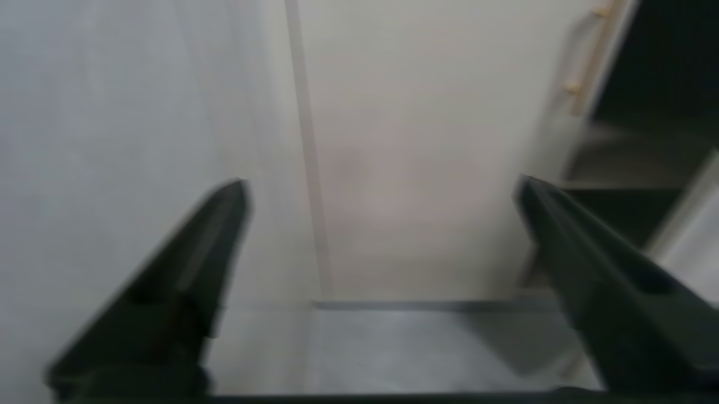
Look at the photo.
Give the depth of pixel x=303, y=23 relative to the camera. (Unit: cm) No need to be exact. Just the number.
40

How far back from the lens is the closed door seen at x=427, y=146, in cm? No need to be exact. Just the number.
51

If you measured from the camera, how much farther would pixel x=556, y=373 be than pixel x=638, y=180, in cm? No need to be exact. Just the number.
16

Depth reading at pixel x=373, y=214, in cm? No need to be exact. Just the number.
59

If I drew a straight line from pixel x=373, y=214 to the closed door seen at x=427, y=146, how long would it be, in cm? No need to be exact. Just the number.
15

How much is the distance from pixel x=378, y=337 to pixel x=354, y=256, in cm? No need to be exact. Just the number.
24

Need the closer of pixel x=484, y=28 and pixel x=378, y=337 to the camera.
pixel x=484, y=28

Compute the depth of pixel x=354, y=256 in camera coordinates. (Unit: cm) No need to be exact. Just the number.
66

